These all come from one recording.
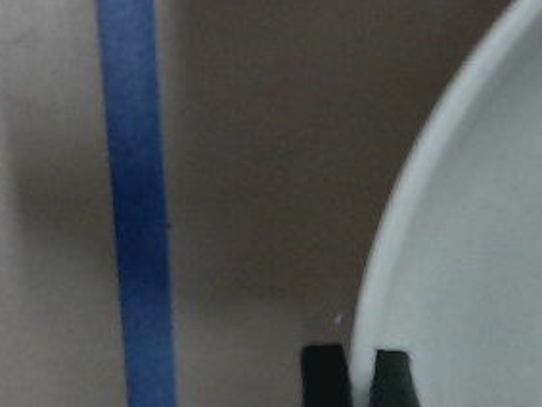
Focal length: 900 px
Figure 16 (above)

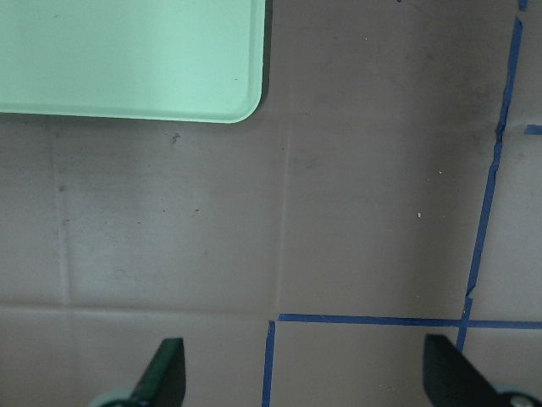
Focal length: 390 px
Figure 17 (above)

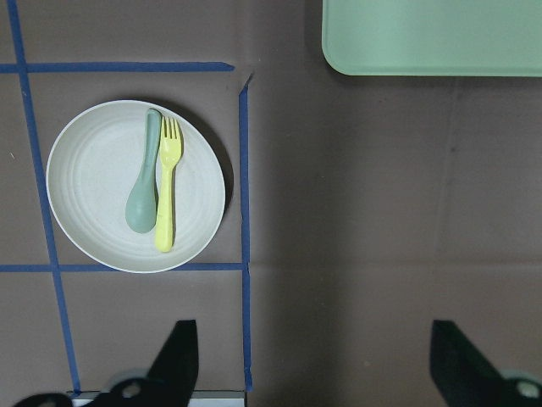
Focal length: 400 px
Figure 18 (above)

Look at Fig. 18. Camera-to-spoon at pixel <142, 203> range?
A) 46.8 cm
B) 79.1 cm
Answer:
A
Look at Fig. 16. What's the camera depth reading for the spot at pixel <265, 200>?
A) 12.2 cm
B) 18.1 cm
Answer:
B
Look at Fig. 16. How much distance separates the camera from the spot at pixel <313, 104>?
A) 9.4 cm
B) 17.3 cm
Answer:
B
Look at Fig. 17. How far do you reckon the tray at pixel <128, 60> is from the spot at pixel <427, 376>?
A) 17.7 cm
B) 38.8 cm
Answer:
B
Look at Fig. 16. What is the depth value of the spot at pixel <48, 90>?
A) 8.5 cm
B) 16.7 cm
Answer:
B
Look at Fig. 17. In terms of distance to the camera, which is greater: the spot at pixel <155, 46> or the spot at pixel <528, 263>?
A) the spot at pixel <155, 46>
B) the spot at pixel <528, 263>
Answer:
B
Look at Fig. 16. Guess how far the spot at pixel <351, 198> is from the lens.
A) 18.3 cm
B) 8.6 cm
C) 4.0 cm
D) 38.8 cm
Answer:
A
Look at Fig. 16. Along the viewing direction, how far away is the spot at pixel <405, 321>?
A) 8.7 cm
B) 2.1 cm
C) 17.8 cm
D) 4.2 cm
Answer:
C
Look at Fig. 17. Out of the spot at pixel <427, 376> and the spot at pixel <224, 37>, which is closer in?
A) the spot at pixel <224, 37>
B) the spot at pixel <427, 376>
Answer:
B
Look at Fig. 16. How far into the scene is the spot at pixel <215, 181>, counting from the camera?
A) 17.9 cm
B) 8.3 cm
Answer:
A
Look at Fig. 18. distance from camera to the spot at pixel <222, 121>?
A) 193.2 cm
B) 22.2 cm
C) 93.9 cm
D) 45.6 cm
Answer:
D
